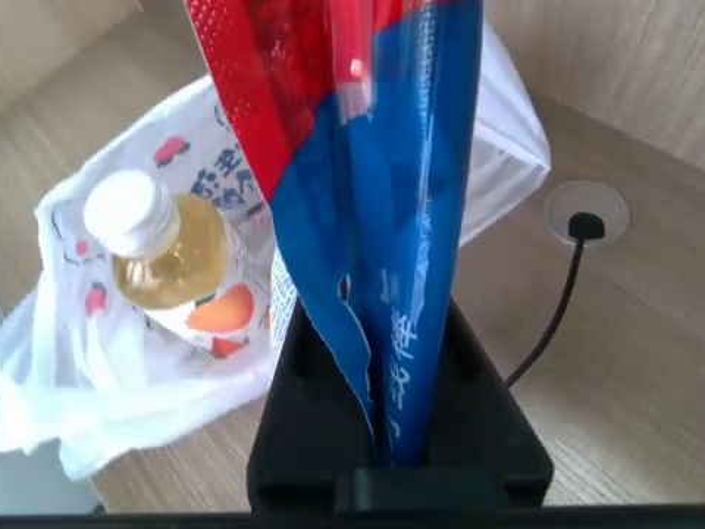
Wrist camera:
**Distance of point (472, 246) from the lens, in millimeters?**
Roughly 344 mm from the viewpoint.

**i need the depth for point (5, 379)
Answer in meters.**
The camera is 0.263 m from point (5, 379).

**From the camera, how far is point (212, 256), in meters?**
That's 0.262 m.

